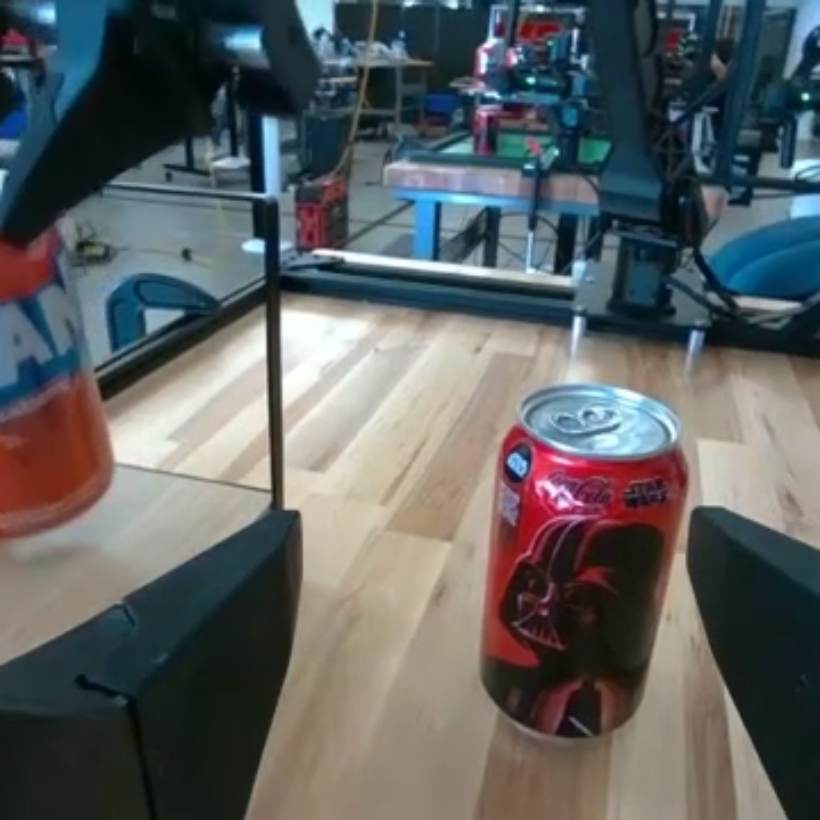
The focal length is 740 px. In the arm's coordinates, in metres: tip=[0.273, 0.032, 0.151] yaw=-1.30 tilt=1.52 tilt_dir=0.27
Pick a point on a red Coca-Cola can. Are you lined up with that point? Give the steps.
Red Coca-Cola can: at (591, 465)
Where the gripper would land if lowered vertically: below the image
Error right in the image ≈ 0.040 m
Error up in the image ≈ 0.109 m
Image right, in the arm's axes = (cos(yaw), sin(yaw)) = (cos(-1.30), sin(-1.30)) = (0.267, -0.964)
Image up, in the arm's axes = (-sin(yaw), cos(yaw)) = (0.964, 0.267)
Move = error right × image right + error up × image up = 0.040 × (0.267, -0.964) + 0.109 × (0.964, 0.267) = (0.116, -0.009) m
Target = tip + move = (0.273, 0.032) + (0.116, -0.009) = (0.389, 0.023) m
Distance to move = √(0.116² + (-0.009)²) = 0.116 m
Lined up (within 0.02 m)? 0.116 ≥ 0.02, so no
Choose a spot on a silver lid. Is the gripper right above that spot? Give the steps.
Silver lid: at (595, 420)
Where the gripper would land if lowered vertically: below the image
Error right in the image ≈ 0.044 m
Error up in the image ≈ 0.134 m
Image right, in the arm's axes = (cos(yaw), sin(yaw)) = (cos(-1.30), sin(-1.30)) = (0.267, -0.964)
Image up, in the arm's axes = (-sin(yaw), cos(yaw)) = (0.964, 0.267)
Move = error right × image right + error up × image up = 0.044 × (0.267, -0.964) + 0.134 × (0.964, 0.267) = (0.141, -0.007) m
Target = tip + move = (0.273, 0.032) + (0.141, -0.007) = (0.414, 0.025) m
Distance to move = √(0.141² + (-0.007)²) = 0.141 m
Lined up (within 0.02 m)? 0.141 ≥ 0.02, so no
